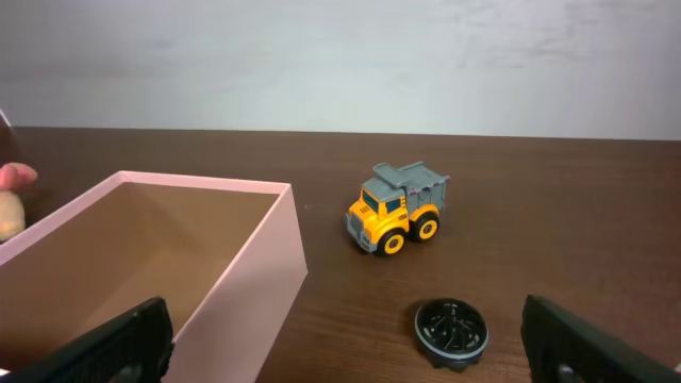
Needed: the hand-frame displacement taking the fingertips to the black disc. Answer: right 3.2 in, down 5.0 in and forward 4.5 in
How far left or right should I steer the arm to line up with the yellow dump truck? Answer: right 2.2 in
How deep is the yellow dump truck relative to the fingertips, in the gripper's pointing direction? Answer: 9.0 in
